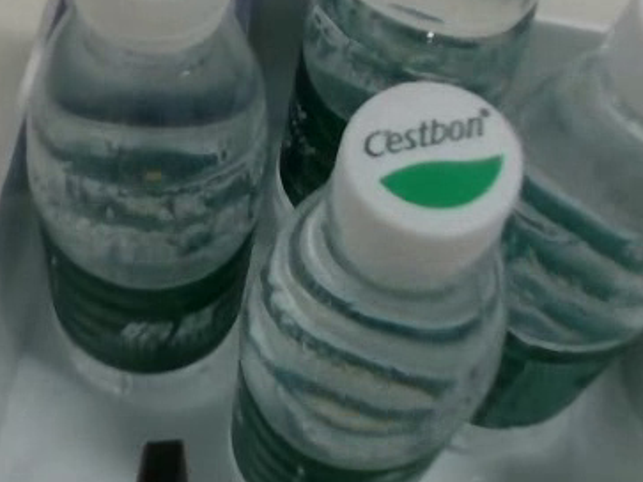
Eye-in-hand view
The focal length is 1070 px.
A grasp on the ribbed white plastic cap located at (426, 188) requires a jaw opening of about 3.0 cm.
